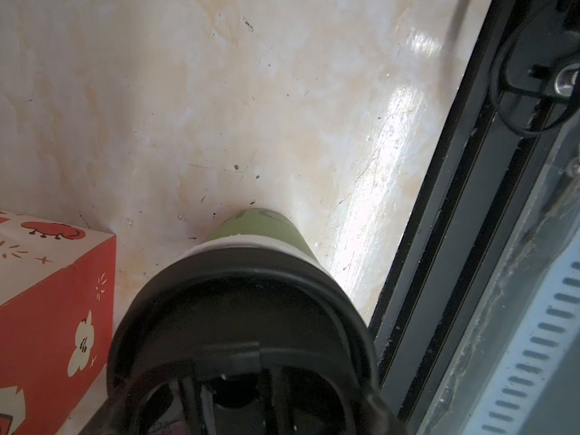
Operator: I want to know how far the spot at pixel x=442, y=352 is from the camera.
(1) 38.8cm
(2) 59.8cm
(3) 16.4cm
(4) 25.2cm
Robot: 4
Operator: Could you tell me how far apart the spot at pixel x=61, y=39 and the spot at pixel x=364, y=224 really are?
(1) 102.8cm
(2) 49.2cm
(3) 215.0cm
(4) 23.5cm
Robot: 4
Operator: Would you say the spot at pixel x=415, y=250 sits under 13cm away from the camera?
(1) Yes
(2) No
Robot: 2
